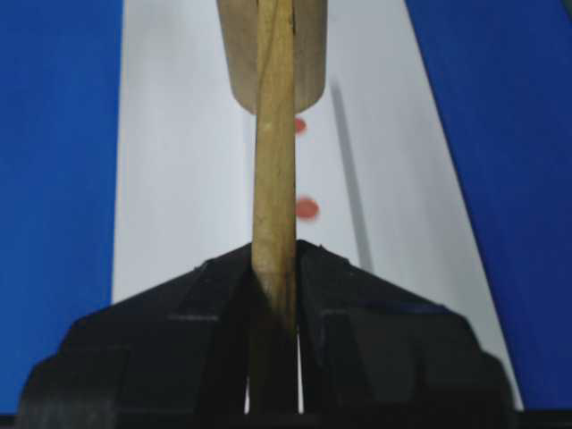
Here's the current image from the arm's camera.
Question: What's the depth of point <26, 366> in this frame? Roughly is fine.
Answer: 30 cm.

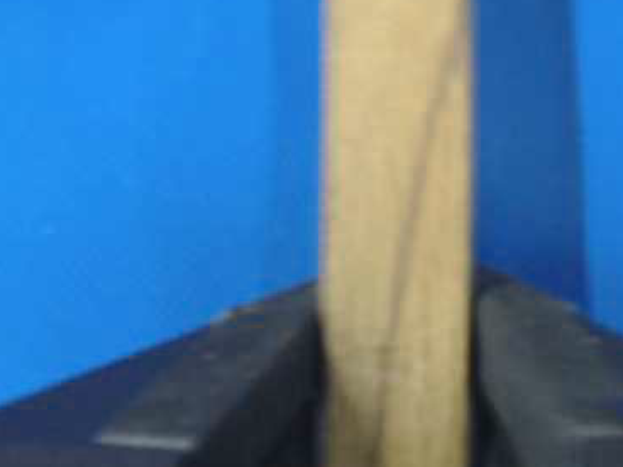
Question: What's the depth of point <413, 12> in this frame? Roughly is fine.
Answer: 13 cm.

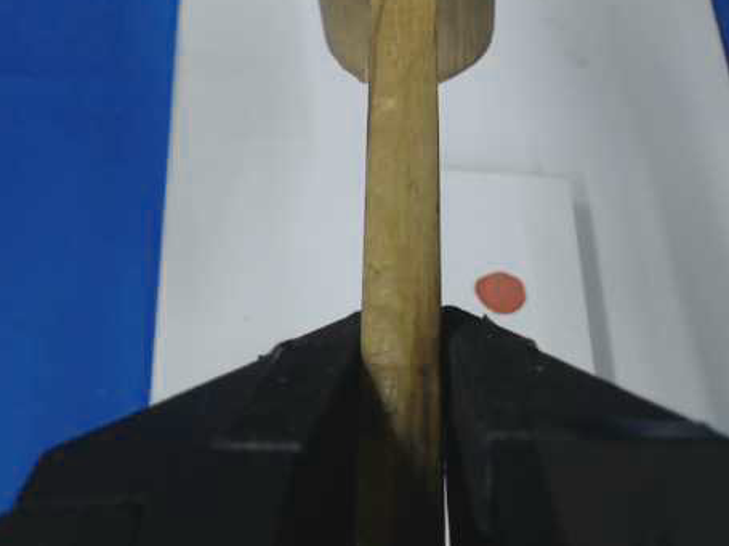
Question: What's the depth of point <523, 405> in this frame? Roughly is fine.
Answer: 9 cm.

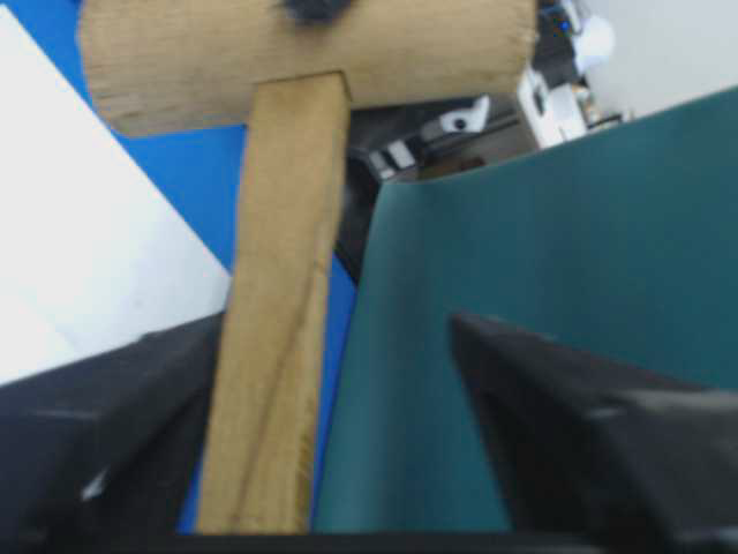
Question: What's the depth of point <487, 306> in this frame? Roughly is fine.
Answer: 57 cm.

